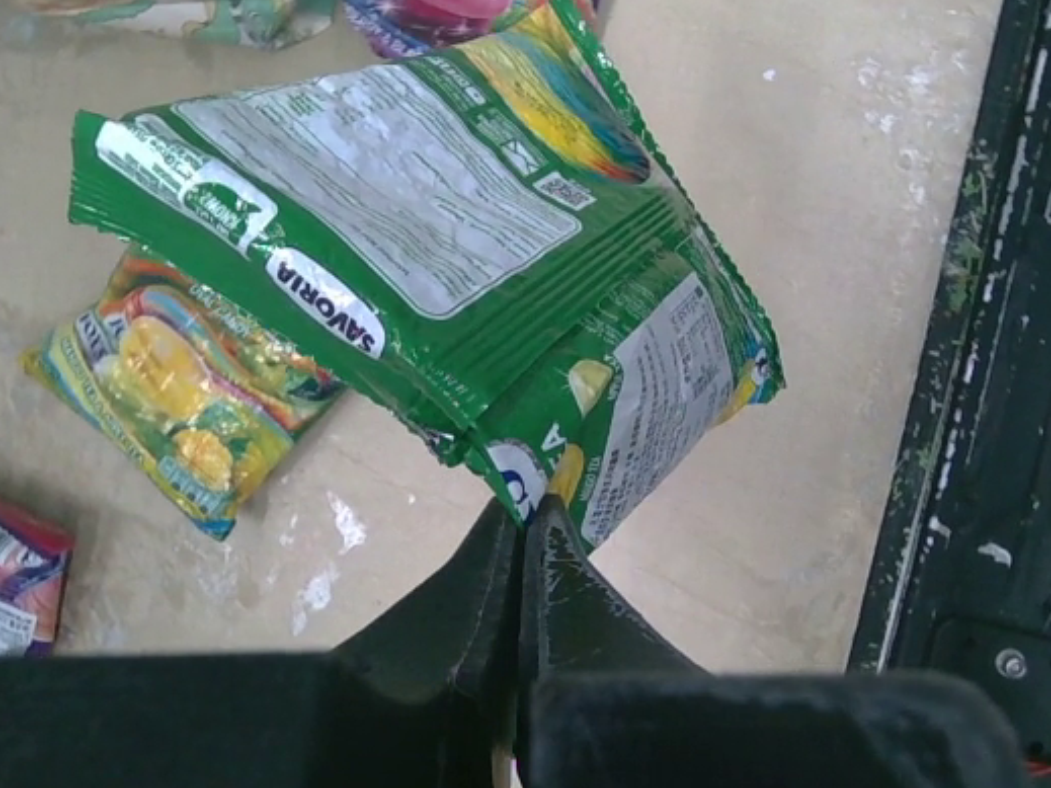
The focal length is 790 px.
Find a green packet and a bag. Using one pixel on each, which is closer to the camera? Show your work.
Green packet: at (464, 221), depth ≈ 14.7 cm
Bag: at (207, 398), depth ≈ 35.3 cm
Comparison: 14.7 < 35.3
Closer: green packet
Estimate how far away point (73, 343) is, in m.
0.359
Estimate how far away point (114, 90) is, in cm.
38.5
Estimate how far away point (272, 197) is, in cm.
12.2
